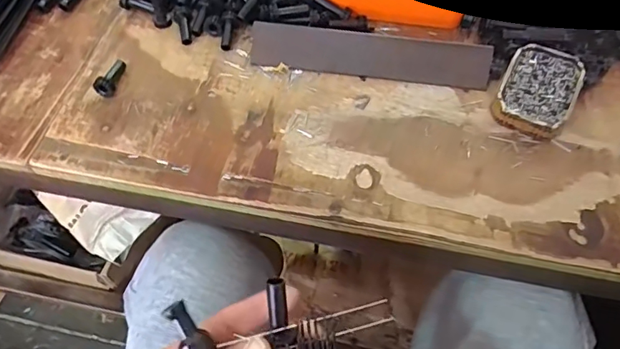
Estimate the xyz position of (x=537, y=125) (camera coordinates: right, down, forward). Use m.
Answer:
(0.186, -0.040, 0.397)

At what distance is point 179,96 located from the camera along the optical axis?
439mm

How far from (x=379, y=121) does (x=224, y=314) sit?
21.6 cm

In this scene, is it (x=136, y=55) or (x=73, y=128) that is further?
(x=136, y=55)

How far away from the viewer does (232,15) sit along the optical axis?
1.538 feet

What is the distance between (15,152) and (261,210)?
21.6cm

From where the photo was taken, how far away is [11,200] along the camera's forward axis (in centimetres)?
98.2

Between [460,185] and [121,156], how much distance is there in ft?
0.918

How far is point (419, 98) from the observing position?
0.437 m

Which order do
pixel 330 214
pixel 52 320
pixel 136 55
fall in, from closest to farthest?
pixel 330 214 < pixel 136 55 < pixel 52 320

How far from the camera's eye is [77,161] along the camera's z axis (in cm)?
40.3

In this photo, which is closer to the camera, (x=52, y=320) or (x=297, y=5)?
(x=297, y=5)

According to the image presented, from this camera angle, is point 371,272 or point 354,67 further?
point 371,272

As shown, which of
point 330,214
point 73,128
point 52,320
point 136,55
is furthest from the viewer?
point 52,320

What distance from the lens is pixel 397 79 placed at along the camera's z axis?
447 mm

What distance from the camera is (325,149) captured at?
0.411 m

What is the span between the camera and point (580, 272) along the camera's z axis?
1.171 ft

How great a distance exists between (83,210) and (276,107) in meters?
0.569

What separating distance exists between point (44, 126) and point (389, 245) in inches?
31.84

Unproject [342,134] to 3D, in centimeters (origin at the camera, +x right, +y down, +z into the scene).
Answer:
(2.8, -3.5, 41.9)

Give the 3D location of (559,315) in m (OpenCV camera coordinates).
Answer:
(0.197, 0.112, 0.384)

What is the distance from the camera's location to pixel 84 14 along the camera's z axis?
0.497 m

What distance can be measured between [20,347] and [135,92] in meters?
0.862
